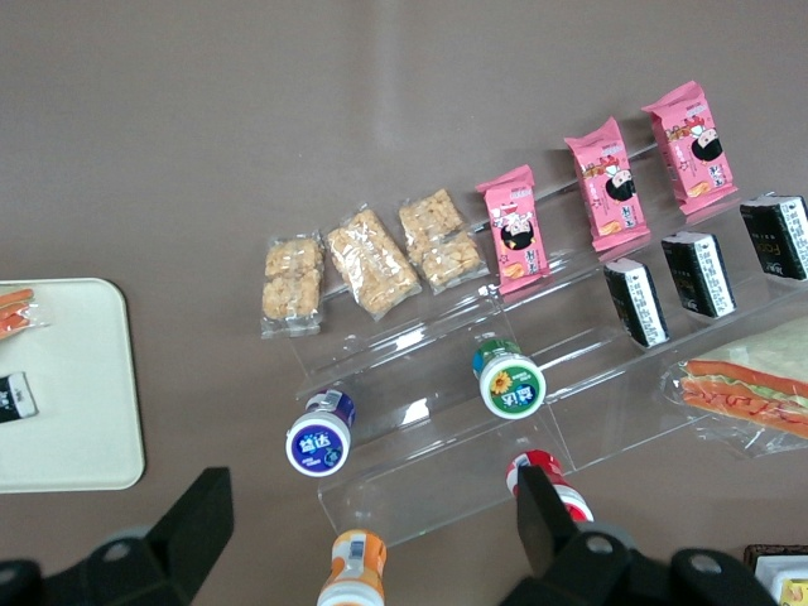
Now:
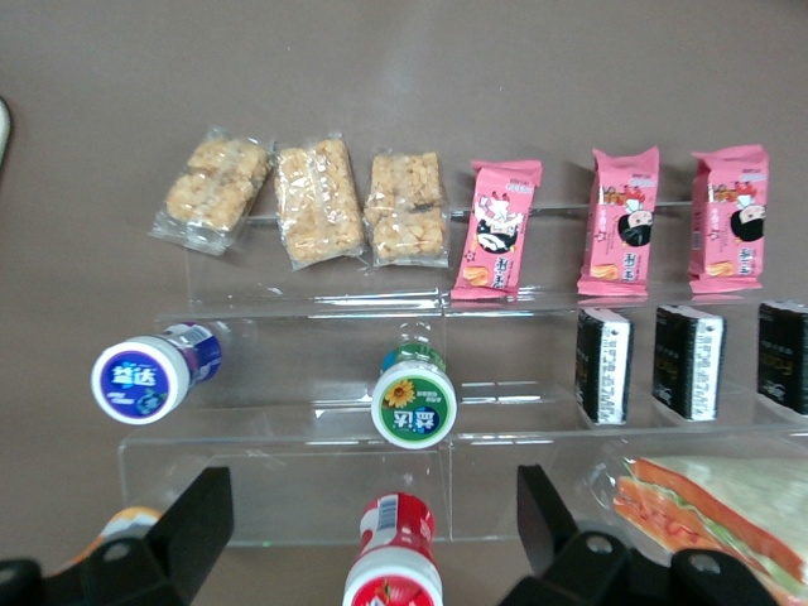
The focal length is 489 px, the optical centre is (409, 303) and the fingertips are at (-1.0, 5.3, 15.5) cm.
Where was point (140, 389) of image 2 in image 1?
[322, 450]
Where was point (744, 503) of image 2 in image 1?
[772, 365]
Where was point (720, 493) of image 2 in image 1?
[754, 364]
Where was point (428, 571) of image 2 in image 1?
[571, 493]
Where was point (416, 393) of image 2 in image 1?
[512, 378]
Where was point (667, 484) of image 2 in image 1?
[715, 371]
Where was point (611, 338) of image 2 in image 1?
[634, 282]
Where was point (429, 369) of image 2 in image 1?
[513, 357]
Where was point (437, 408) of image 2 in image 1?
[530, 382]
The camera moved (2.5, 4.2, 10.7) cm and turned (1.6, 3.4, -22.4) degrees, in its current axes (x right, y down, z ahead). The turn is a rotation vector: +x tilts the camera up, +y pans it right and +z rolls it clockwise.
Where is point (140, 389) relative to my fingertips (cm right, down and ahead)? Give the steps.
In image 1: (322, 450)
Lens distortion: small
Without the rotation = (322, 450) rotated by (-1.6, -3.4, 22.4) degrees = (238, 416)
Shift in x = 238 - 140 = 98 px
Pixels from centre = 238 - 409 = -171 px
Depth = (focal length × move right - pixels from centre × move ahead) / shift = (489 × 2.5 - (-171) × 10.7) / 98 = (1222.5 - (-1829.7)) / 98 = 3052.2 / 98 = 31.1 cm
Right of the camera ≈ -17.3 cm
Down from the camera ≈ 5.5 cm
From the fingertips = (right, down, depth) - fingertips = (-17.3, 5.5, 31.1) - (-1.0, 5.3, 15.5) = (-16.3, 0.2, 15.6) cm
If I closed now, would that point be between the fingertips? no
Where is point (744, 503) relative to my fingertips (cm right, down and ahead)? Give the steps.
In image 1: (772, 365)
Lens distortion: small
Without the rotation = (772, 365) rotated by (-1.6, -3.4, 22.4) degrees = (681, 500)
Shift in x = 681 - 744 = -63 px
Pixels from centre = 681 - 409 = 272 px
Depth = (focal length × move right - pixels from centre × move ahead) / shift = (489 × 2.5 - 272 × 10.7) / (-63) = (1222.5 - 2910.4) / (-63) = -1687.9 / (-63) = 26.8 cm
Right of the camera ≈ 18.6 cm
Down from the camera ≈ 11.1 cm
From the fingertips = (right, down, depth) - fingertips = (18.6, 11.1, 26.8) - (-1.0, 5.3, 15.5) = (19.6, 5.8, 11.3) cm
If I closed now, would that point be between the fingertips? no
